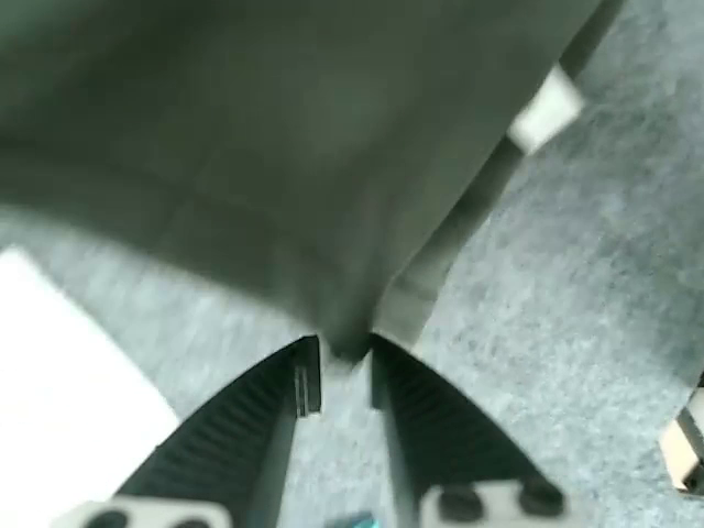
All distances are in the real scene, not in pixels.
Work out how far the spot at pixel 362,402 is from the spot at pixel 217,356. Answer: Straight line: 59 mm.
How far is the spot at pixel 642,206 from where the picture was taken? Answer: Somewhere near 175 mm.
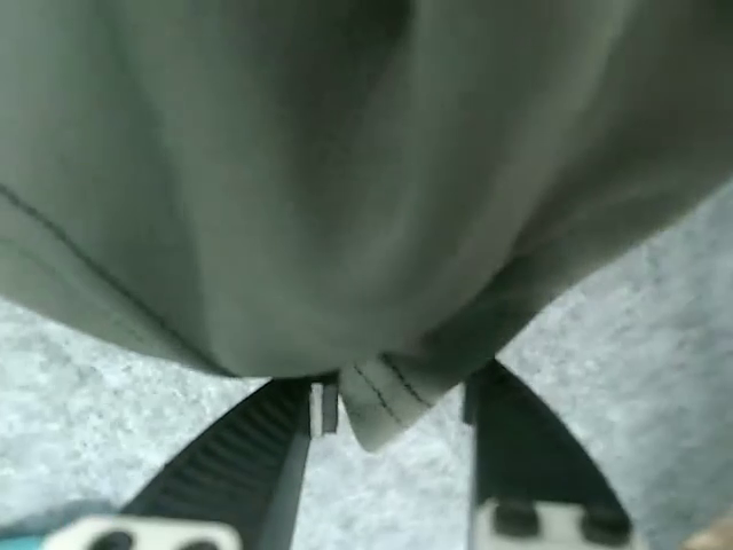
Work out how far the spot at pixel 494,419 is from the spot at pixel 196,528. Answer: Straight line: 56 mm.
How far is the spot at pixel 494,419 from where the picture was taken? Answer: Somewhere near 101 mm.
